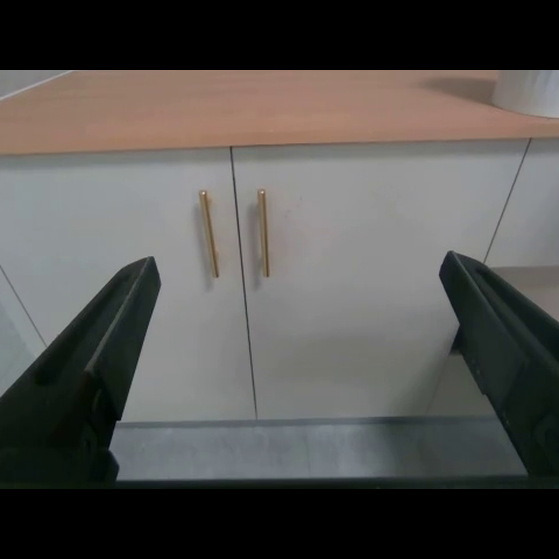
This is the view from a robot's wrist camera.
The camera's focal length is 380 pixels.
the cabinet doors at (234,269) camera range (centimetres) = 63.7
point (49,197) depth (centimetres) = 54.7
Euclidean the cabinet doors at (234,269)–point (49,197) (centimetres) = 29.3
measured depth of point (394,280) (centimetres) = 66.1
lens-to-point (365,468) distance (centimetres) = 92.8
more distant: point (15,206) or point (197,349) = point (197,349)
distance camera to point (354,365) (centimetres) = 80.1
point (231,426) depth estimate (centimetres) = 100.4
